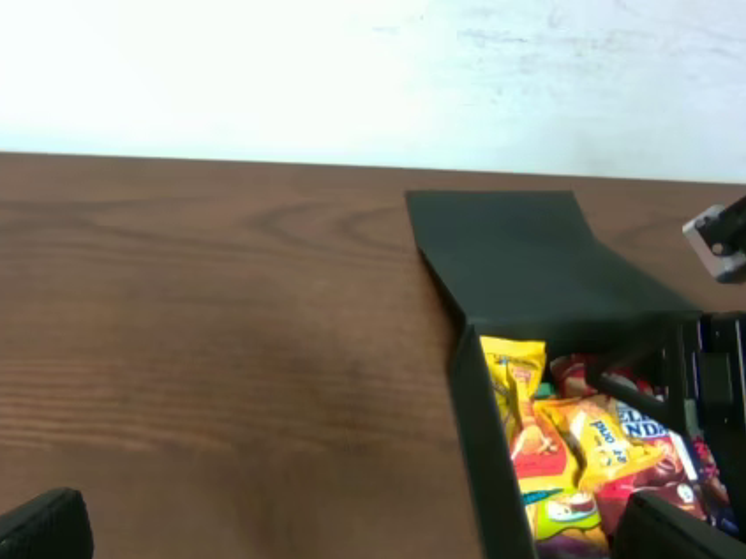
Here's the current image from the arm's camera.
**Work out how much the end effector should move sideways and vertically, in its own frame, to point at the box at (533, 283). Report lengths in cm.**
right by 16.4 and down by 12.2

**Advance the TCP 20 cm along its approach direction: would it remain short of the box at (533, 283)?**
Yes.

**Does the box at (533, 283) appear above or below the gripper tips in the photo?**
Above.

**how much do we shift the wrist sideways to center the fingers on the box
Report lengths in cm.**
right by 16.4

